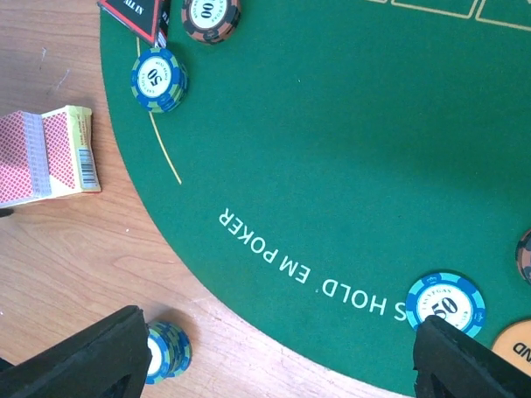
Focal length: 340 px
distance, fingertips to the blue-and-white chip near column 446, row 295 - 12.6 cm
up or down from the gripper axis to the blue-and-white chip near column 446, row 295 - down
